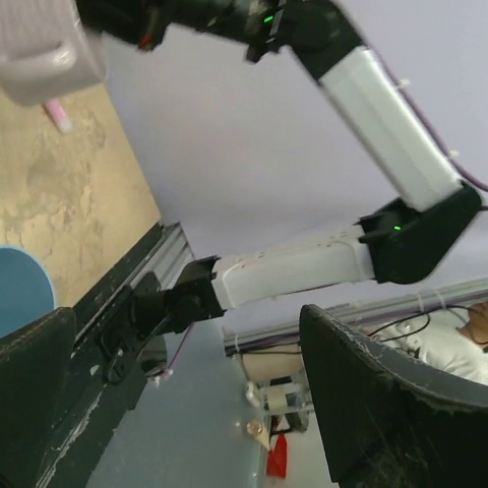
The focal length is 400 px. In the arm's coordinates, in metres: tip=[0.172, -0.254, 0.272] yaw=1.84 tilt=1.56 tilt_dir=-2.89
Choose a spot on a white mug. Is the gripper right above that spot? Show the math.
White mug: pixel (39, 53)
Where the gripper would land: left of the picture
Gap right in the picture: about -0.051 m (measured in the arm's xy plane; from this camera angle, the point appears right of the landing spot)
Gap up in the picture: about 0.243 m
Picture right, in the arm's axes = (cos(yaw), sin(yaw)) = (cos(1.84), sin(1.84)) = (-0.266, 0.964)
Picture up, in the arm's axes = (-sin(yaw), cos(yaw)) = (-0.964, -0.266)
Move = gap right * picture right + gap up * picture up = -0.051 * (-0.266, 0.964) + 0.243 * (-0.964, -0.266) = (-0.221, -0.114) m
Target = tip + move = (0.172, -0.254) + (-0.221, -0.114) = (-0.049, -0.368) m
Distance to move = sqrt((-0.221)^2 + (-0.114)^2) = 0.249 m
Lined up (within 0.02 m)? 0.249 >= 0.02, so no
